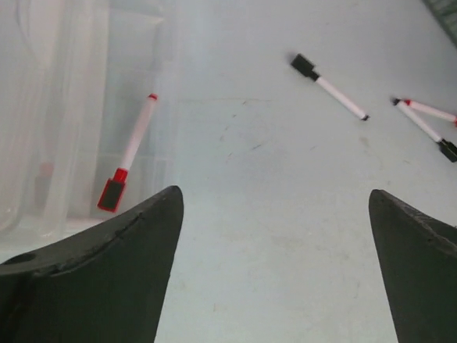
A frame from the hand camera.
**Question:** In image coordinates, is the red-capped marker at pixel 112,192 located right or left of the black-capped white marker at pixel 303,66?
**Answer:** left

**Question:** Relative to the photo, should the red-capped marker at pixel 112,192 be pushed down or up so it arrives at the black-capped white marker at pixel 303,66?
**Answer:** up

**Question:** Suppose the gripper extends 40 cm forward. Do the fingertips end up short of the point level with the black-capped white marker at pixel 303,66? Yes or no?
**Answer:** no

